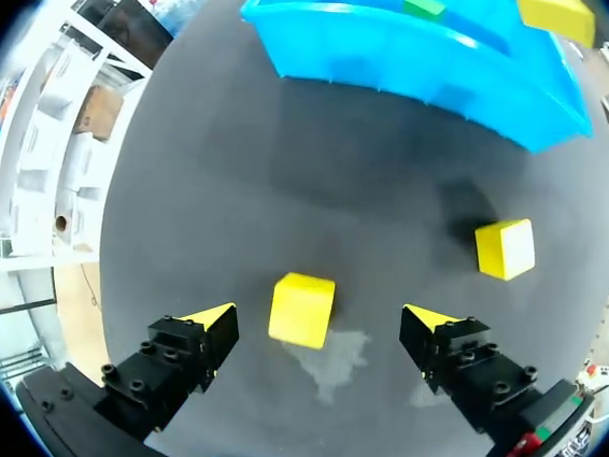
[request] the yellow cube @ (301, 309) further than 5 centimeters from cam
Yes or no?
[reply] yes
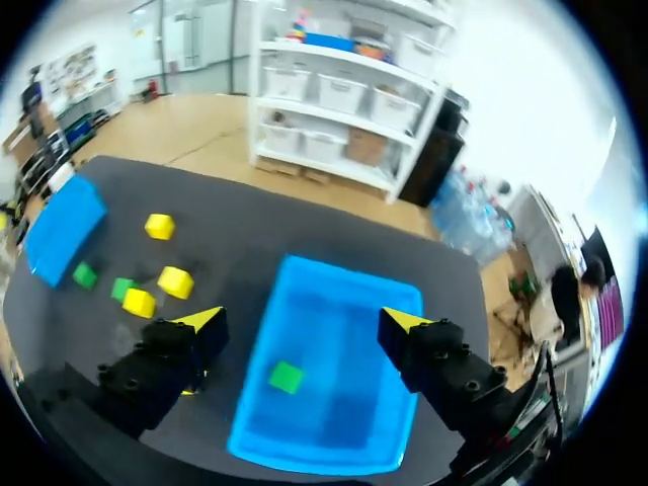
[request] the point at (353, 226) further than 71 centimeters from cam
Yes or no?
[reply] no
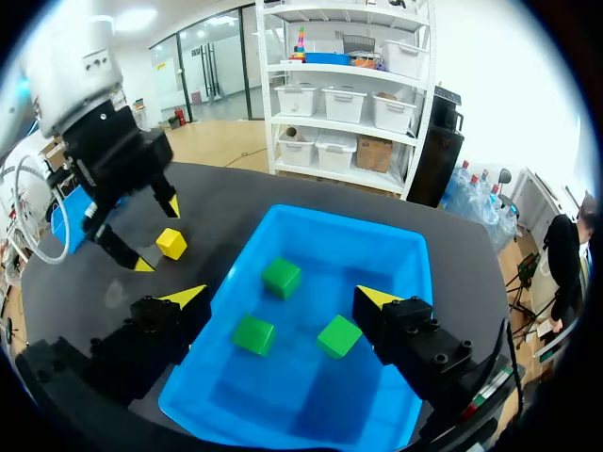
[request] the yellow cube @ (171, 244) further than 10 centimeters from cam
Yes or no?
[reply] yes
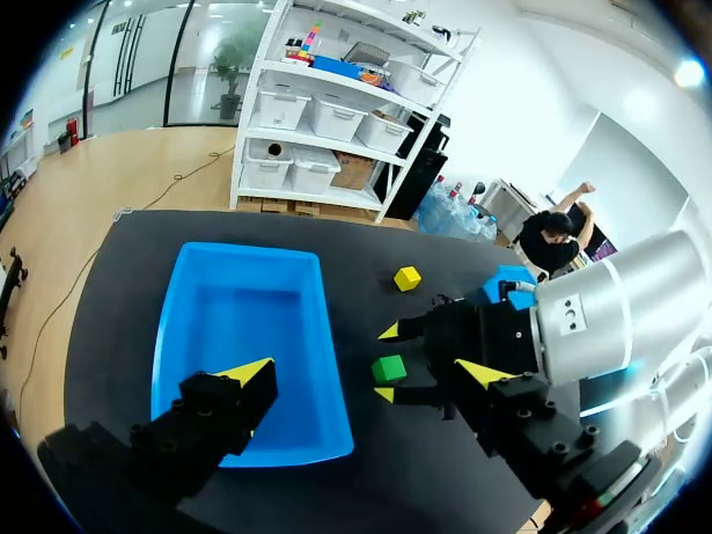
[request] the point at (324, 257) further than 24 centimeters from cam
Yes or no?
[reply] yes
